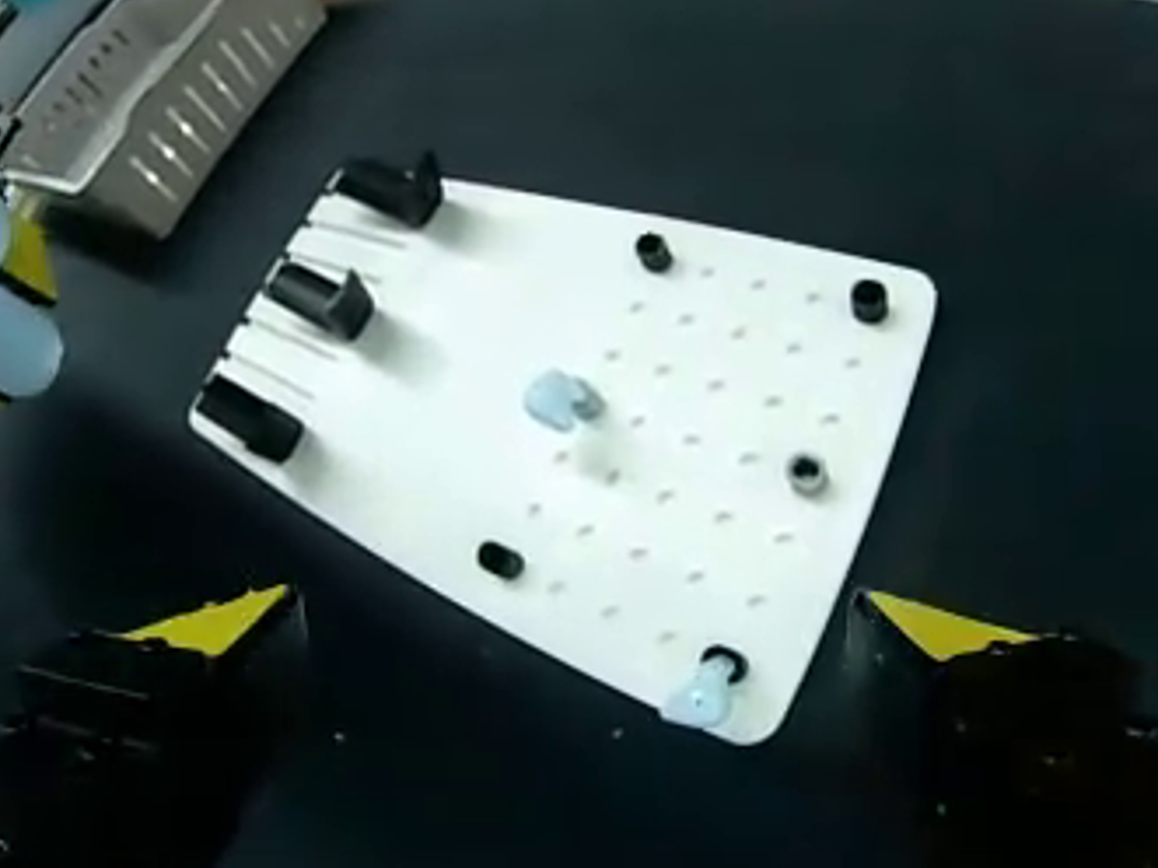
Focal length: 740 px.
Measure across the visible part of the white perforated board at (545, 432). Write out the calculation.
Actual span ≈ 15.8 cm
Edges: (470, 609), (640, 213)
Apparent span = √((640 - 470)² + (609 - 213)²) = 431 px
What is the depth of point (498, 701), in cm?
21.9
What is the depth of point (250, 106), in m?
0.477
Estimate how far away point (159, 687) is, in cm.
6.1
